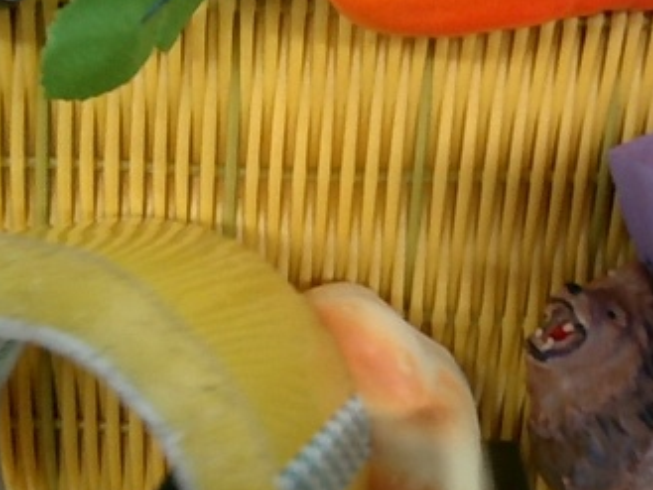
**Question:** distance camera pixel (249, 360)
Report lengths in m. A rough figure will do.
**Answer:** About 0.14 meters

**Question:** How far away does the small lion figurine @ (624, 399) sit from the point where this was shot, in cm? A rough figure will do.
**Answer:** About 16 centimeters

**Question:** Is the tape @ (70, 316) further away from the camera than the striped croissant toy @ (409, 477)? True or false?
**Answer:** False

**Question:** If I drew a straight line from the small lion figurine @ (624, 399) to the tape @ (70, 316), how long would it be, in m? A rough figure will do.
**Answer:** About 0.11 meters

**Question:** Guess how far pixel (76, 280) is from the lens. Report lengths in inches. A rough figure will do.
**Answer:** About 5 inches

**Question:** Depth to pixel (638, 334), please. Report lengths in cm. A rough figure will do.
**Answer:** About 16 centimeters

